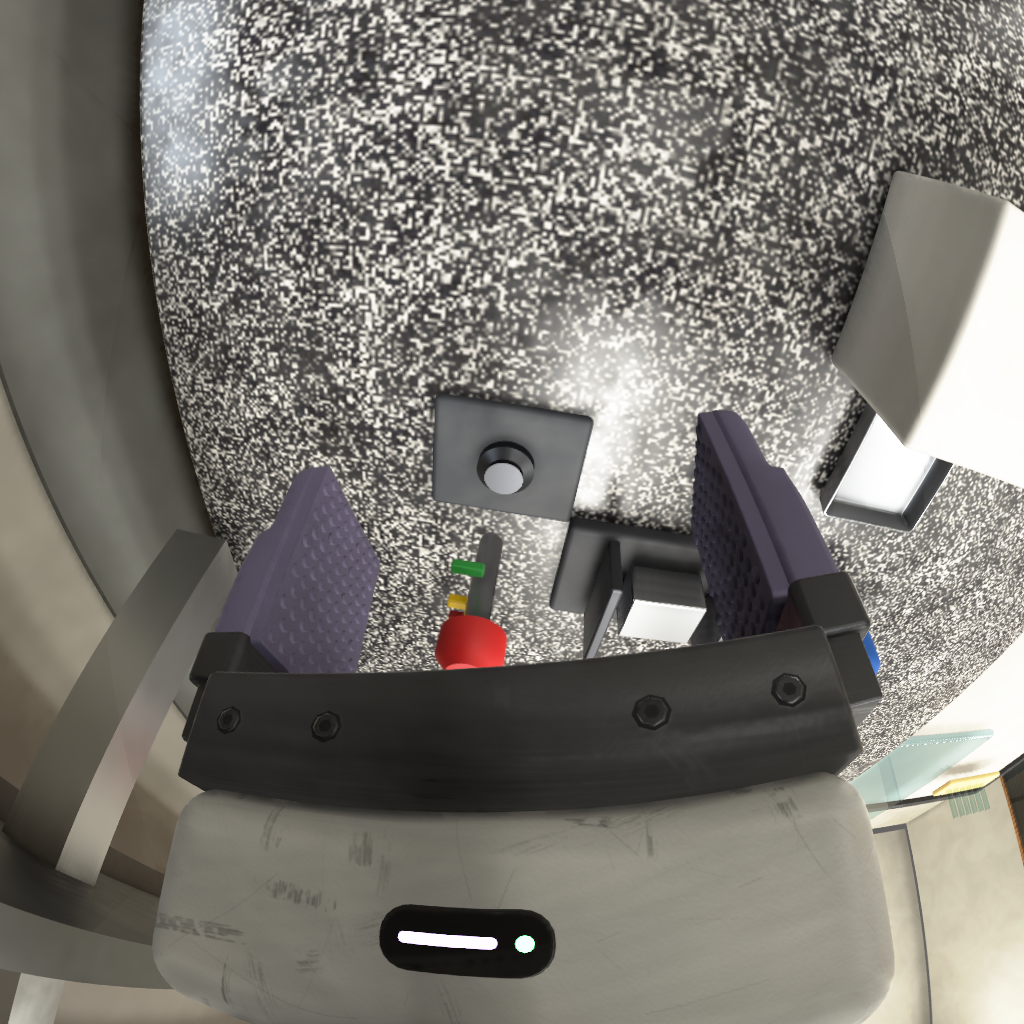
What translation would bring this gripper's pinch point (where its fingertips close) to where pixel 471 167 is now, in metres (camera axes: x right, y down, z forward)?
(-0.031, -0.246, 0.193)

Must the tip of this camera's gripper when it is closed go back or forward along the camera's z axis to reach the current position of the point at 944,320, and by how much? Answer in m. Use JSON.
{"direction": "forward", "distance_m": 0.102}

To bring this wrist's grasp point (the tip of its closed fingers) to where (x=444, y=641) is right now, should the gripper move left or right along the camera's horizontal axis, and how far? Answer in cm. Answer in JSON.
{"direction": "left", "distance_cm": 4.2}

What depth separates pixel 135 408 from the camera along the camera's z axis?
889mm

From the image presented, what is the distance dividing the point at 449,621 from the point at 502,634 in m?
0.034

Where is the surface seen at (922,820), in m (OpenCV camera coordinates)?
(4.635, 3.483, 3.906)

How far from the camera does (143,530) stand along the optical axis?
3.218ft

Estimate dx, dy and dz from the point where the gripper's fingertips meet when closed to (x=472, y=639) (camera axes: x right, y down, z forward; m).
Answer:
(-0.025, 0.079, 0.173)

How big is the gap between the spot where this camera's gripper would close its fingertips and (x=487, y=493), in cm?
37.2

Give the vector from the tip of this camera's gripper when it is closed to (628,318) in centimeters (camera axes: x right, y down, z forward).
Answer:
(9.0, -14.9, 25.8)

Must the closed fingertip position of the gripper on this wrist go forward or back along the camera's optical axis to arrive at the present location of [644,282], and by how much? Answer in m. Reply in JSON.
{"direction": "forward", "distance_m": 0.237}

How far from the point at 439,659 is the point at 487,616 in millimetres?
45

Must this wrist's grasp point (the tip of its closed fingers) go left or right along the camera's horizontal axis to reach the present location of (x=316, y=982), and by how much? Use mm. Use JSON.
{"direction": "left", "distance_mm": 24}

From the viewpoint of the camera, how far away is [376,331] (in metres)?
0.417

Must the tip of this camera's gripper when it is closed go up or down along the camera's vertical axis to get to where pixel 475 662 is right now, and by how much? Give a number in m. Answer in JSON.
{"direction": "down", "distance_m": 0.093}

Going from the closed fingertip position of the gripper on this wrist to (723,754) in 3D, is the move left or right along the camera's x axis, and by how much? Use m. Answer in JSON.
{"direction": "right", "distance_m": 0.023}

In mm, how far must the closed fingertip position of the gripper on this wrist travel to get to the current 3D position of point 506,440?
336

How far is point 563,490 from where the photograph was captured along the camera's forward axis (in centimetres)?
49.1

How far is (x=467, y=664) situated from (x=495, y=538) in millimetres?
116

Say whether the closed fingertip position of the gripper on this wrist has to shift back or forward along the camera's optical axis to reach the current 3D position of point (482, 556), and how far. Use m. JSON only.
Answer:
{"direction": "forward", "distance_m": 0.246}
